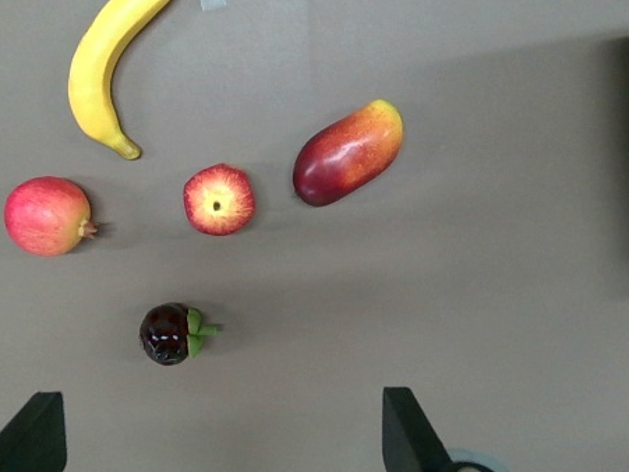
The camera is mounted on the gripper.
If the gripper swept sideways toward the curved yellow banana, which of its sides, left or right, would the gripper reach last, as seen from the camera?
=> Left.
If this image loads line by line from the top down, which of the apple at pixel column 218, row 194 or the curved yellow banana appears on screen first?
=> The curved yellow banana.
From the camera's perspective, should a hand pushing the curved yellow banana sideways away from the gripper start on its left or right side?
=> Right.
